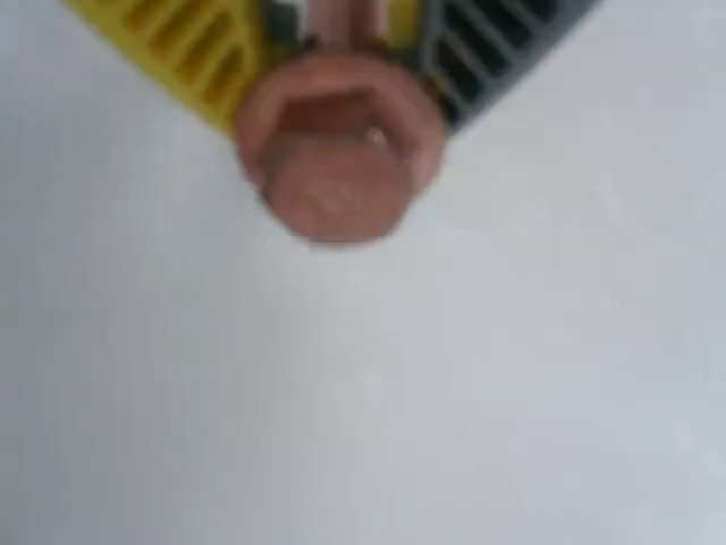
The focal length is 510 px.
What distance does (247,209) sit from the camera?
5.93 inches

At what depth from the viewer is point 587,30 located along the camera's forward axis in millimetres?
140

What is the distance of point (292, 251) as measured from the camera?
0.156 m

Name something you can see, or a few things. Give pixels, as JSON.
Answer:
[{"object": "copper bolt", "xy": [338, 170]}]

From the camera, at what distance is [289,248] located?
0.155 metres

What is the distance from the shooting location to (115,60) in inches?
5.49
